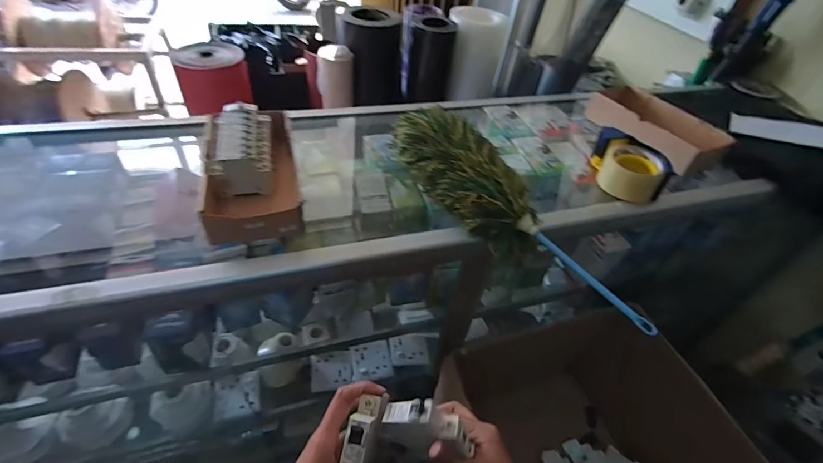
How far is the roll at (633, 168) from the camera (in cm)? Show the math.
Opposite edges: (602, 159), (663, 187)
Real size ~ 11.5 cm
Size in pixels = sqrt((663 - 602)**2 + (187 - 159)**2) = 67 px
Focal length ~ 390 px
Depth = focal length * real size / size in pixels = 390 * 11.5 / 67 = 66.9 cm
